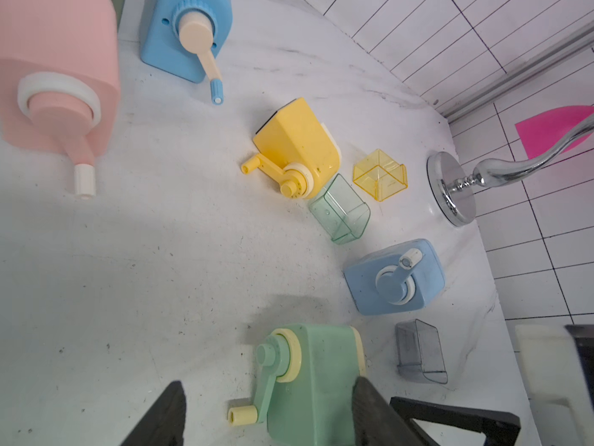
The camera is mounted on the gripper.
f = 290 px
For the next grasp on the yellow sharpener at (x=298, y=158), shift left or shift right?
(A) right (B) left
A
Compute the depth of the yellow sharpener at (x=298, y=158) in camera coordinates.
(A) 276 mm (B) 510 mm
A
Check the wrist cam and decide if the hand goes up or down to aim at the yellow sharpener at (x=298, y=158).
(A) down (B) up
B
